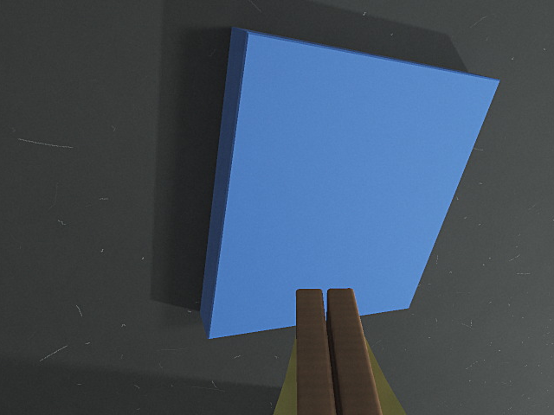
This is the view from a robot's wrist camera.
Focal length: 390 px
**Question:** How far does the box near column 330, row 176 lie from the point of view of this shot? Measure in cm. Round it.
**Answer:** About 20 centimeters from the camera.

**Question:** How far does the surface at column 446, row 55 lie from the point of view of this shot? Measure in cm. Round it.
**Answer:** About 22 centimeters from the camera.

**Question:** How far does the surface at column 407, row 3 lie from the point of view of this shot? Measure in cm. Round it.
**Answer:** About 20 centimeters from the camera.

**Question:** How far does the surface at column 512, row 229 lie from the point of view of this shot? Measure in cm. Round it.
**Answer:** About 33 centimeters from the camera.

**Question:** How far does the surface at column 203, row 70 lie from the point of view of this shot? Measure in cm. Round it.
**Answer:** About 18 centimeters from the camera.

**Question:** How far does the surface at column 398, row 105 lie from the point of view of this shot? Measure in cm. Round it.
**Answer:** About 20 centimeters from the camera.

